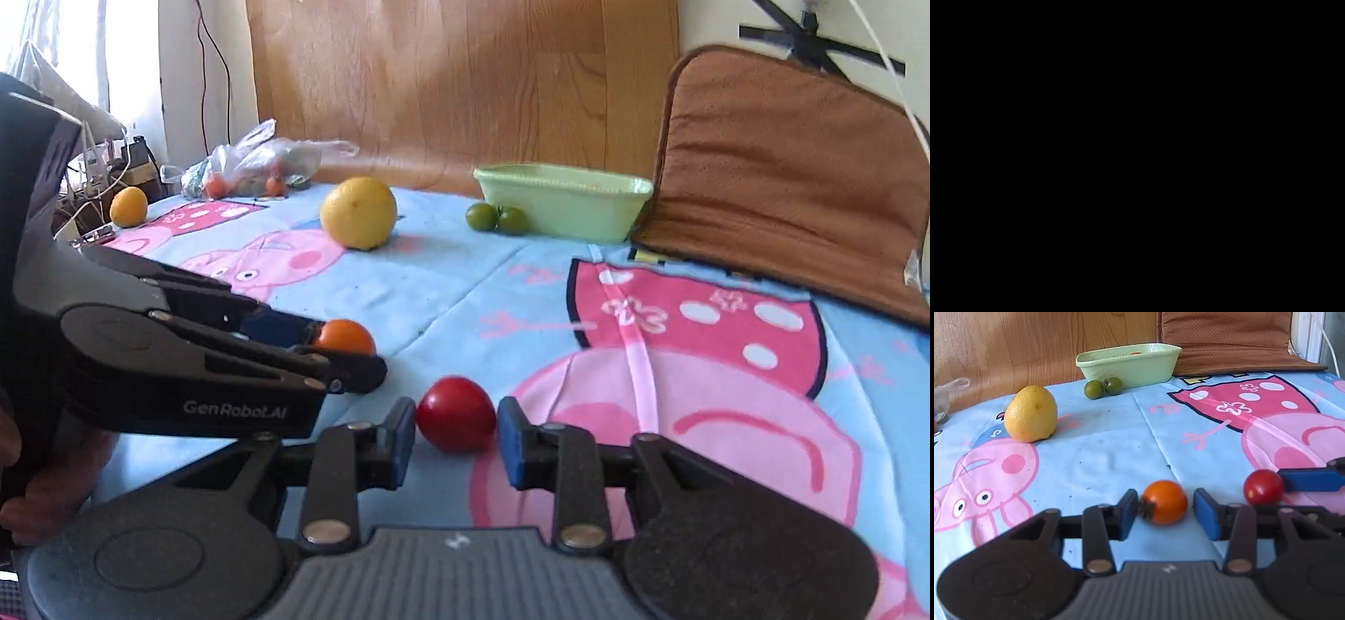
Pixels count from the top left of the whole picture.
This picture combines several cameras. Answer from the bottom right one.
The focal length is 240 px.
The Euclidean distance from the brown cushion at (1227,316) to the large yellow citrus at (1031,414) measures 46cm.
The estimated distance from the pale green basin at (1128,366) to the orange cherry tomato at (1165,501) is 25cm.
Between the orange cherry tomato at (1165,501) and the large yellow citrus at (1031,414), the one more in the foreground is the orange cherry tomato.
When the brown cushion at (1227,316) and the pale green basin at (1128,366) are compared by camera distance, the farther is the brown cushion.
